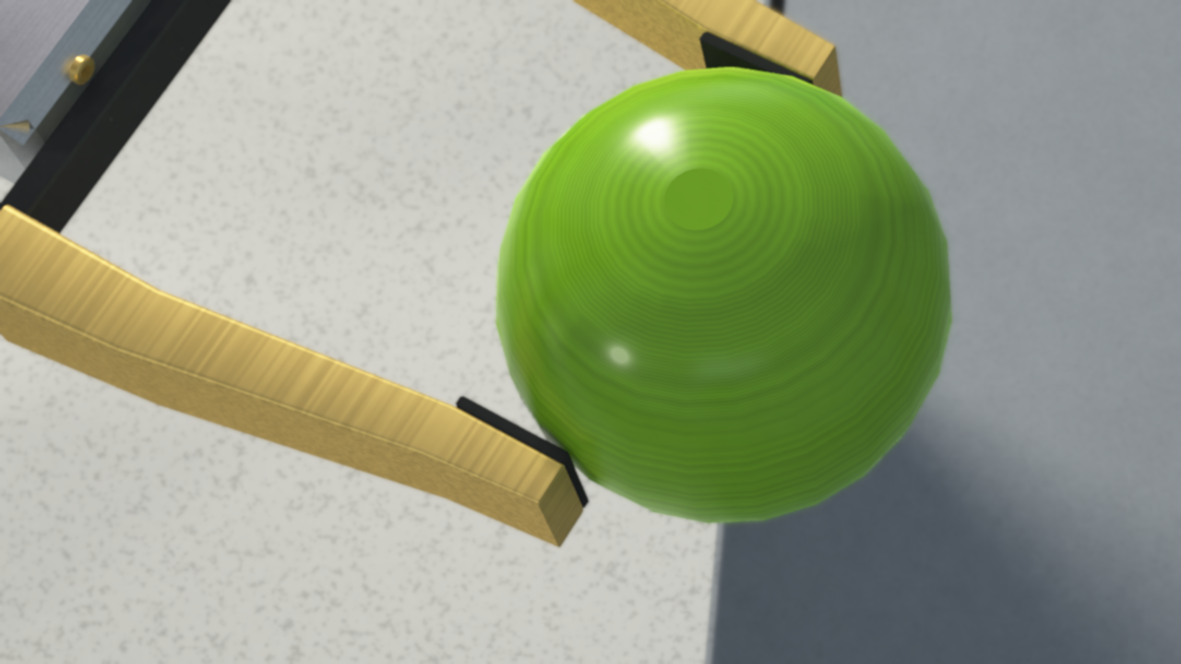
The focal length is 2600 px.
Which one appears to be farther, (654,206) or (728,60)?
(728,60)

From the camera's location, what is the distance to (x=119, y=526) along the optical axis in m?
0.75

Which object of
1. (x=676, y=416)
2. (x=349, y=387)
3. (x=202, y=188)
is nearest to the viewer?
(x=676, y=416)

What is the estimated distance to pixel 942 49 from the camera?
1678mm

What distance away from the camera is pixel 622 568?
2.438ft

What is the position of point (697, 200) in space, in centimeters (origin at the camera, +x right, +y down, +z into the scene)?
(1.5, -1.9, 37.3)

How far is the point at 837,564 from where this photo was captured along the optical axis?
1.47m

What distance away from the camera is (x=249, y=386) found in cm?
40.2

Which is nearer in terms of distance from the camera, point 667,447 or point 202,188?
point 667,447

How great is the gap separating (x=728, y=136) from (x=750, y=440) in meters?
0.04

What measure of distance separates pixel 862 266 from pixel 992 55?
1.33m

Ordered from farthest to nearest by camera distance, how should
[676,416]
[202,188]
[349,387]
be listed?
[202,188], [349,387], [676,416]

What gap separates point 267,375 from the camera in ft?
1.32

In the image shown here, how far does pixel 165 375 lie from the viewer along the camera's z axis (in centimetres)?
41.0

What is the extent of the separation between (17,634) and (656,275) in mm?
409

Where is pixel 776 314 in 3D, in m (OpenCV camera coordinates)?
(0.026, -0.002, 0.369)

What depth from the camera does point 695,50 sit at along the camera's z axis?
0.43 m

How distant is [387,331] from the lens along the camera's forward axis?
787 mm

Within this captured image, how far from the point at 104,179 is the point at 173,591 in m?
0.15

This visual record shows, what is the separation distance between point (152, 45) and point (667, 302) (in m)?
0.12

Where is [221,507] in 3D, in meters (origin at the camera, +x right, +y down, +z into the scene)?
(-0.107, 0.051, 0.753)

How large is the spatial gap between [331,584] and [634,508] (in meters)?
0.09
